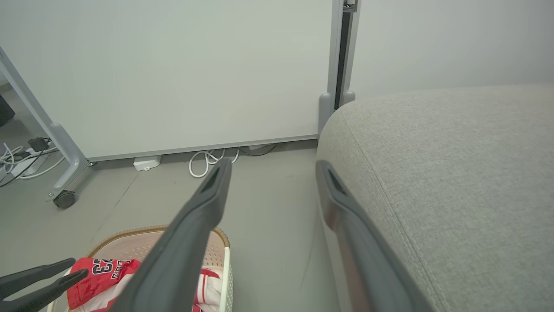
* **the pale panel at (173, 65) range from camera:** 615 mm.
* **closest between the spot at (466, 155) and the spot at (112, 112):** The spot at (466, 155).
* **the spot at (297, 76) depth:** 658 mm.
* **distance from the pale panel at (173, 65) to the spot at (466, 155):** 696 mm.
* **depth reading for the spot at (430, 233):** 186 mm.
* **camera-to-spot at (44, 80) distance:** 614 mm.
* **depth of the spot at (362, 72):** 660 mm.
